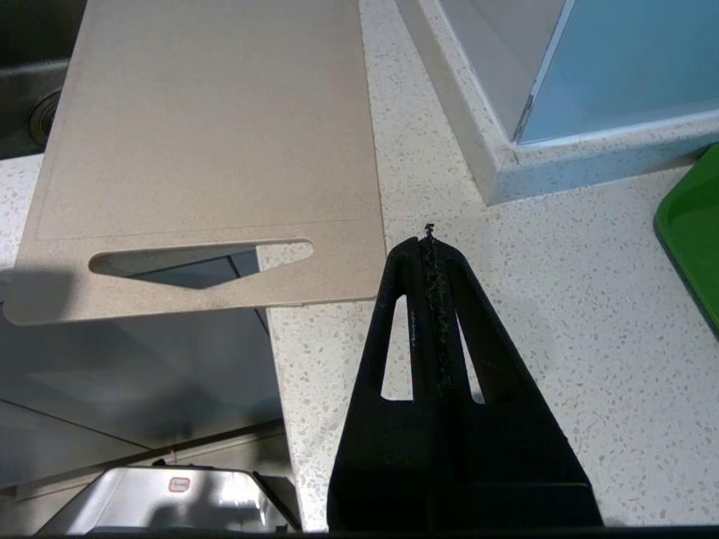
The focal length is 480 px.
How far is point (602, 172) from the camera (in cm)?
37.3
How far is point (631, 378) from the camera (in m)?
0.31
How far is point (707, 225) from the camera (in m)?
0.38
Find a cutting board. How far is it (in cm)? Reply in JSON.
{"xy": [213, 127], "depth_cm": 38.7}
